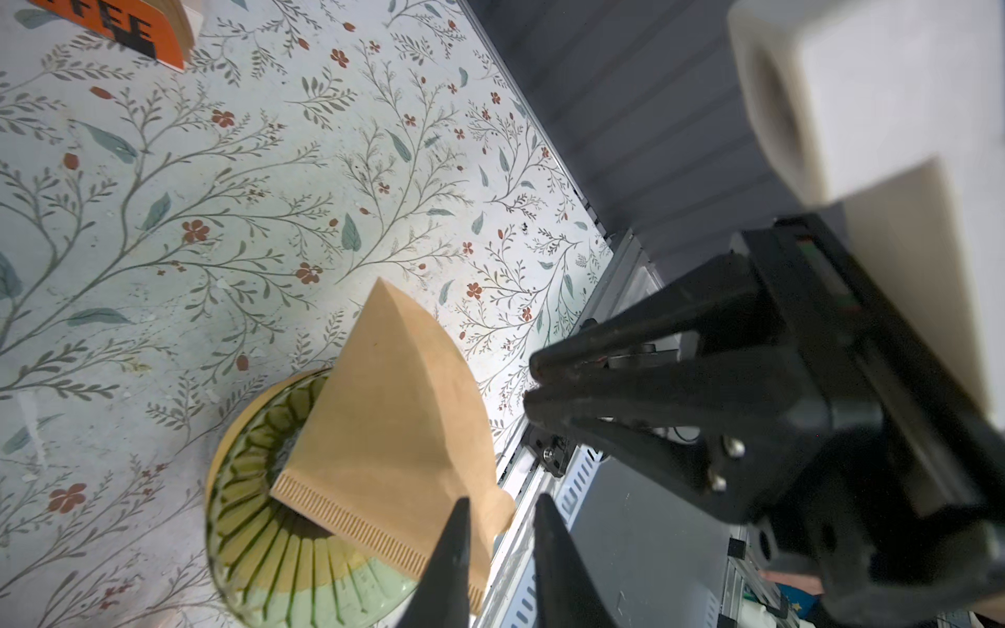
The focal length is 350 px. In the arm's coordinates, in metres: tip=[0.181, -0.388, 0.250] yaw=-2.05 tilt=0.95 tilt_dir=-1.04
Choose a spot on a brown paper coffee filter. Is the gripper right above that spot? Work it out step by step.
Brown paper coffee filter: pixel (392, 450)
Spot straight below the gripper: (427, 495)
Error right in the image ≈ -0.012 m
Error up in the image ≈ 0.014 m
Image right, in the arm's axes = (cos(yaw), sin(yaw)) = (cos(-2.05), sin(-2.05)) = (-0.461, -0.887)
Image up, in the arm's axes = (-sin(yaw), cos(yaw)) = (0.887, -0.461)
Move = error right * image right + error up * image up = -0.012 * (-0.461, -0.887) + 0.014 * (0.887, -0.461) = (0.018, 0.004) m
Goal = tip + move = (0.181, -0.388) + (0.018, 0.004) = (0.199, -0.384) m
Distance to move = sqrt(0.018^2 + 0.004^2) = 0.018 m
Lined up (within 0.02 m)? 0.018 < 0.02, so yes
